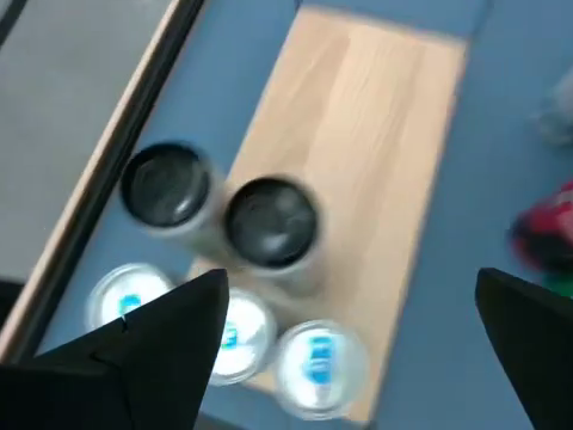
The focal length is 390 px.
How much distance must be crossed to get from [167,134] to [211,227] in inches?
10.64

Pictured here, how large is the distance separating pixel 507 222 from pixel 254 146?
0.277 metres

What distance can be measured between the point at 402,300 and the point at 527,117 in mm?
260

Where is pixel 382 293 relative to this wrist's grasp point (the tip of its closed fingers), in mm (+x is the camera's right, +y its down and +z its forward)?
(68, 50, 234)

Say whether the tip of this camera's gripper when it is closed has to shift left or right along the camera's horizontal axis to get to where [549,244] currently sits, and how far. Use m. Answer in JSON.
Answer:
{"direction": "right", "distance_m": 0.208}

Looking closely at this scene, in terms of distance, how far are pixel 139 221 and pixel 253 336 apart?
0.091 m

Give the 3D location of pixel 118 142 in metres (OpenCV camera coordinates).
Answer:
(-0.189, -0.082, 0.453)

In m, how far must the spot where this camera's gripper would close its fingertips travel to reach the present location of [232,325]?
0.123

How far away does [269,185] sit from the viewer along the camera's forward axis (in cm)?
22.0

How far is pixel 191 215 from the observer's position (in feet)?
0.725

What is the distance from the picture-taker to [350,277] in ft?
1.145

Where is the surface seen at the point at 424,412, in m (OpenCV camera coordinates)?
(0.127, 0.182, 0.343)

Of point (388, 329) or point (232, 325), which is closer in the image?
point (232, 325)

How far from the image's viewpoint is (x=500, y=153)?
415 mm

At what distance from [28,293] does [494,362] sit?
0.459m

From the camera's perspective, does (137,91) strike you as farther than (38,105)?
No

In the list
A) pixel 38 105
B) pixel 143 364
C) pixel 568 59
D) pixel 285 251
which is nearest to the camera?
pixel 143 364

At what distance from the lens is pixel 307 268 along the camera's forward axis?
231mm

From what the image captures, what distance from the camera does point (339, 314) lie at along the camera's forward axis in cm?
33.9

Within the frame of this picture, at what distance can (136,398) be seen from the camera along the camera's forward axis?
0.065 meters

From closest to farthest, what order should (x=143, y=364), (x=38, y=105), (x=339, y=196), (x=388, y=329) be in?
(x=143, y=364), (x=388, y=329), (x=339, y=196), (x=38, y=105)

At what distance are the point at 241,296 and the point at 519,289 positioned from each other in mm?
158

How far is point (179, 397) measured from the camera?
0.261 feet

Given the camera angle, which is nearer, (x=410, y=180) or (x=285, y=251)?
(x=285, y=251)

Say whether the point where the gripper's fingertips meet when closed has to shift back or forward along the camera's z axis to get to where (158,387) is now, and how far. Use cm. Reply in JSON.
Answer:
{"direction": "back", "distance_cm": 3.7}

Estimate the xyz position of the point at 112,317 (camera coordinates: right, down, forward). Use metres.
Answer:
(-0.096, 0.057, 0.221)

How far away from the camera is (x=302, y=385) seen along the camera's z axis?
20.1cm
